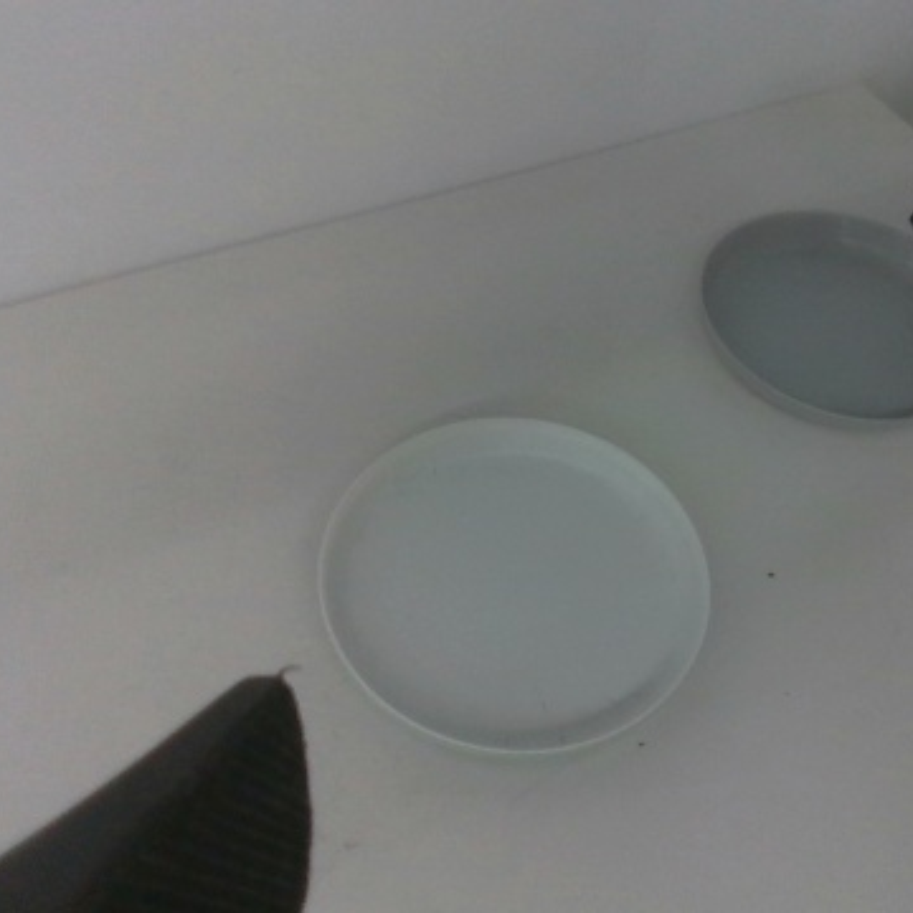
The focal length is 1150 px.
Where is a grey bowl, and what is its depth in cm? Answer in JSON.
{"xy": [848, 320], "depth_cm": 75.5}
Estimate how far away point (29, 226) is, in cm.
61.9
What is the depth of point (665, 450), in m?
0.664
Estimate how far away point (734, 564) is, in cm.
61.5
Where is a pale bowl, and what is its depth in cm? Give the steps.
Pixel: (513, 582)
Endpoints: (318, 588), (708, 588)
Size in the image = 708 - 318 = 390 px
True size ≈ 19.2 cm
Depth = focal length * true size / size in the image = 1150 * 19.2 / 390 = 56.6 cm
